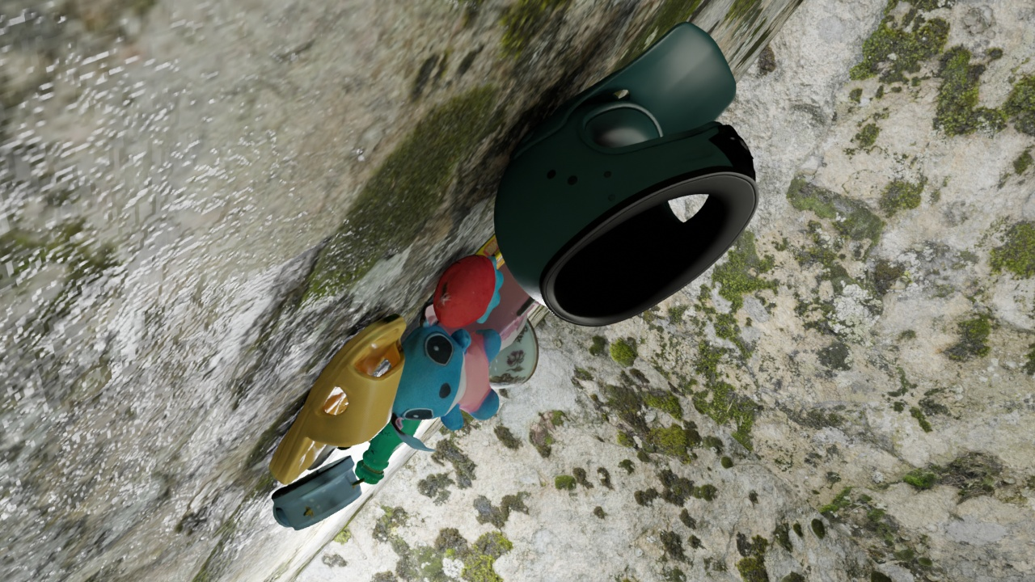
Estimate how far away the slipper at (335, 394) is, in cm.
79.6
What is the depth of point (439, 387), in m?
0.935
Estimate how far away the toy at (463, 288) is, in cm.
89.4
